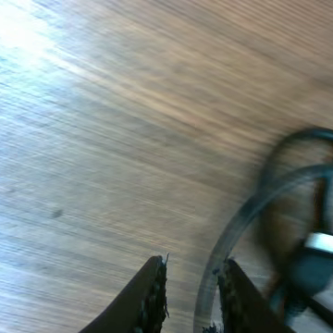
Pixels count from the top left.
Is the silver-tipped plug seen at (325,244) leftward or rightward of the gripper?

For the silver-tipped plug seen at (325,244), it's right.

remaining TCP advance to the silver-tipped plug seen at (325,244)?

Approximately 0.06m.

